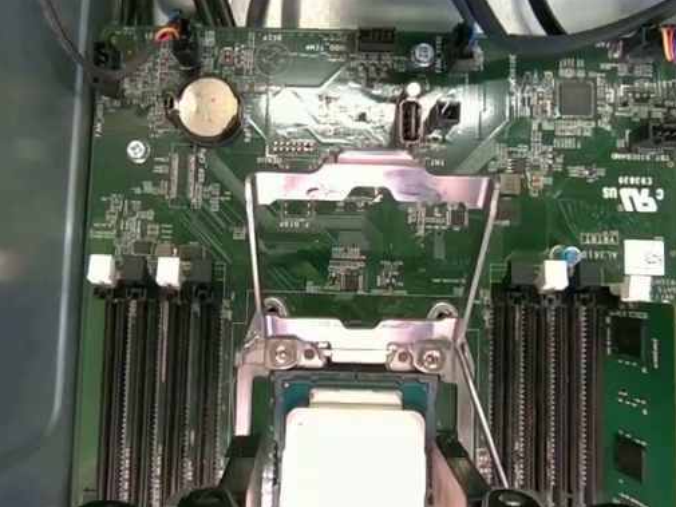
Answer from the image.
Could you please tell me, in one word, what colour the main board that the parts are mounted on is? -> Green
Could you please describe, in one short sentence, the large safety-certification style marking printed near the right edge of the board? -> It is a white, stylised "UR" logo with small letters "C" and "US" beside it.
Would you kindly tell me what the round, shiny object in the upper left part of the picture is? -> A coin cell battery
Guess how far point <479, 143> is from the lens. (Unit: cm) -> 17.8 centimeters
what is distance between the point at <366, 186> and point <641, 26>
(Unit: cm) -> 10.4 centimeters
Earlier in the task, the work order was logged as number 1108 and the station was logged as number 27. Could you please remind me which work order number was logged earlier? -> Work order 1108
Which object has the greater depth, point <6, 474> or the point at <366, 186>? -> the point at <366, 186>
